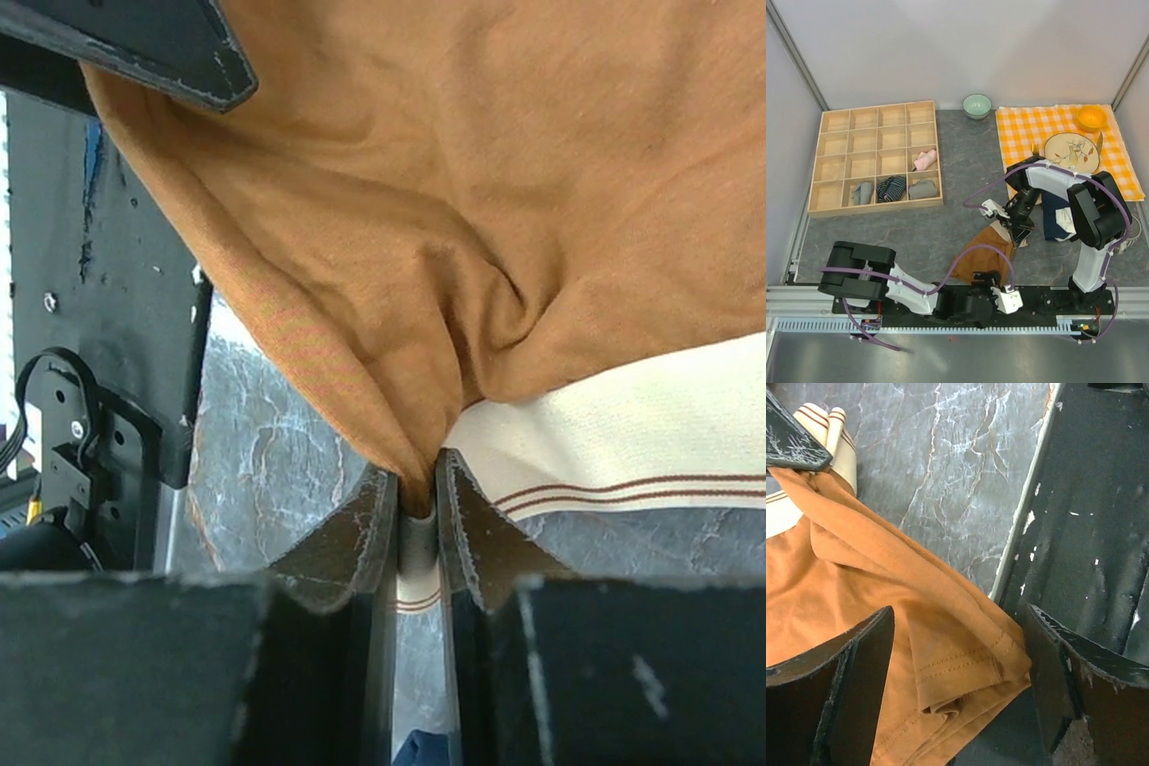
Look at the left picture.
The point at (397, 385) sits 13.8 centimetres from the camera.
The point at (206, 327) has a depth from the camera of 23.6 centimetres.
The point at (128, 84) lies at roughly 17.9 centimetres from the camera.
